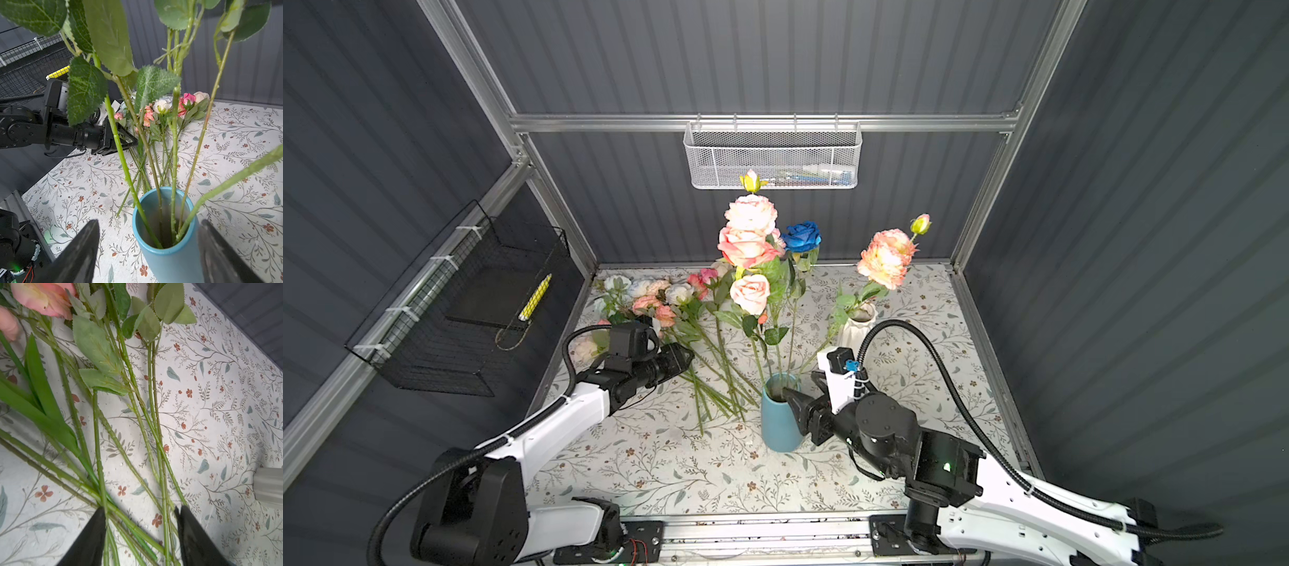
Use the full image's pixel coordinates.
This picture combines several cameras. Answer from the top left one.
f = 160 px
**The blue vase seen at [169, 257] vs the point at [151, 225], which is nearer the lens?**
the blue vase seen at [169, 257]

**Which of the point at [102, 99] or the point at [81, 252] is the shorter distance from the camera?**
the point at [81, 252]

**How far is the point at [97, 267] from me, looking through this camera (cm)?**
roughly 36.5 cm

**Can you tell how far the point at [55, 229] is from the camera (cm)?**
roughly 46.7 cm

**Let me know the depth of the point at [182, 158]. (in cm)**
roughly 49.7 cm

